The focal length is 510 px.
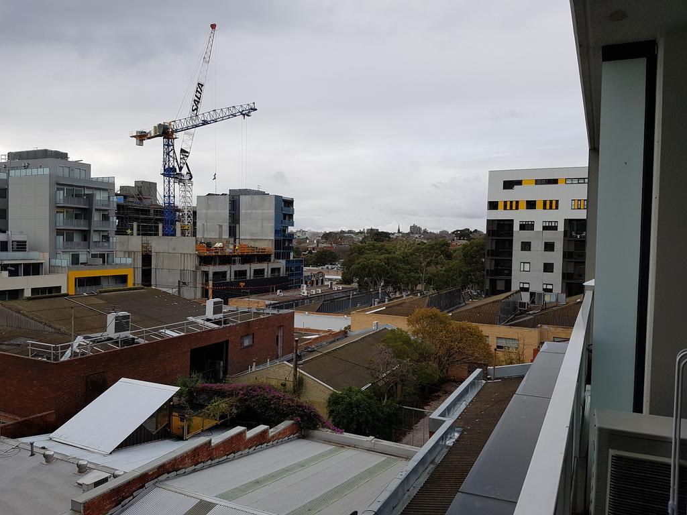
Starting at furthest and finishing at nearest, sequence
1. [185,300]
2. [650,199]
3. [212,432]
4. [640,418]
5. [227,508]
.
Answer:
[185,300], [212,432], [227,508], [650,199], [640,418]

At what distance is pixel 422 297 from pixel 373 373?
16.6 metres

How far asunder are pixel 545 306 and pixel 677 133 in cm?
3539

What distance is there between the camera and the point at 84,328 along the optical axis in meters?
17.2

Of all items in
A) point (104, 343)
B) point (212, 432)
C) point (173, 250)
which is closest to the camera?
point (212, 432)

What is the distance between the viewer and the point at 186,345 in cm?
1731

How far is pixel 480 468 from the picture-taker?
3281mm

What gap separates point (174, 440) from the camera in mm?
11656

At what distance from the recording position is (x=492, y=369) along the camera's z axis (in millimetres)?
14852

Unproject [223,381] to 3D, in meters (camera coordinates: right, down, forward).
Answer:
(-4.42, 4.55, 18.70)

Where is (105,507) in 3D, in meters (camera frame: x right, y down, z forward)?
(-3.47, 3.65, 7.42)

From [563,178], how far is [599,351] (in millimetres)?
40808

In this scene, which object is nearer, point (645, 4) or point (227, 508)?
point (645, 4)

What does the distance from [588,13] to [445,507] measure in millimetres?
4577

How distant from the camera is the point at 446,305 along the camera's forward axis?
34.7 metres

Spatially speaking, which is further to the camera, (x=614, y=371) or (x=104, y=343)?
(x=104, y=343)

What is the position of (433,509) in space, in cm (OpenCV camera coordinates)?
(93, 261, 527)

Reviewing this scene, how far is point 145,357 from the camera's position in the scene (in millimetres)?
15648

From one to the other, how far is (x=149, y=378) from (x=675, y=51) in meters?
15.8

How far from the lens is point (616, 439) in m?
2.56

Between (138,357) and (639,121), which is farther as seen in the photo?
(138,357)

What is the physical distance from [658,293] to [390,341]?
56.8 feet

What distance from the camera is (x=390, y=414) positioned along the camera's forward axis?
51.8 ft
